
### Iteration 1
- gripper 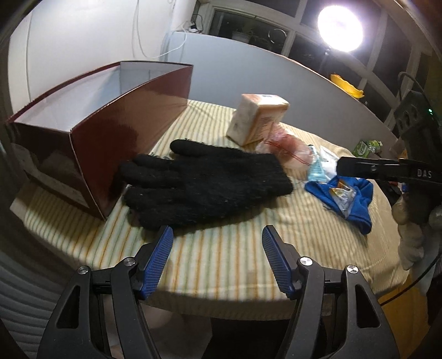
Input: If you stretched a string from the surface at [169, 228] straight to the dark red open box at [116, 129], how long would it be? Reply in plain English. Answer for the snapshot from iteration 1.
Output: Roughly 96 mm.
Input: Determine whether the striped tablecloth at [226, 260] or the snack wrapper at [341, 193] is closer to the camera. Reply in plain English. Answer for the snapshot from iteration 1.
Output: That would be the striped tablecloth.

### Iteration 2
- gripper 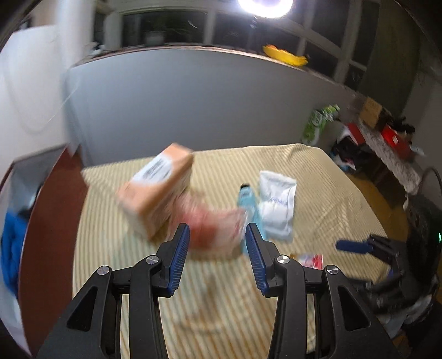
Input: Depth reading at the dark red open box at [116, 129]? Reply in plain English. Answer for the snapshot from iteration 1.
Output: Depth: 125 mm.
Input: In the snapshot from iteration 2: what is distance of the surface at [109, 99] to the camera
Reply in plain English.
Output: I'd say 457 mm.
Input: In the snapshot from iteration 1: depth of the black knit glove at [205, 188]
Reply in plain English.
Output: Looks like 177 mm.
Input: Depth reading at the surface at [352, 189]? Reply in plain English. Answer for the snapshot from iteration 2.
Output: Roughly 339 mm.
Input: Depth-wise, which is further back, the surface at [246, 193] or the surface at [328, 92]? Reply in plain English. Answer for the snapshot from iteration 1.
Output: The surface at [328, 92] is deeper.
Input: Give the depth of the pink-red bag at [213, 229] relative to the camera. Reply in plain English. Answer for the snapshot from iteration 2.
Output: Looks like 178 mm.
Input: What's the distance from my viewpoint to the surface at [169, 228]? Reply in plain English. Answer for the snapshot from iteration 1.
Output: Close to 112 mm.
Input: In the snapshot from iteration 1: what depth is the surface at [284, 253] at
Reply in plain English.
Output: Close to 81 mm.
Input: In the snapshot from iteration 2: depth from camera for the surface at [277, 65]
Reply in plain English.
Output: Somewhere near 536 mm.
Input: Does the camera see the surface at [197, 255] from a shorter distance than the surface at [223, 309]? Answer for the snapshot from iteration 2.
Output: No
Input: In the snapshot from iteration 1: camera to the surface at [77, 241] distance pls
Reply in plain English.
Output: It's 115 mm away.
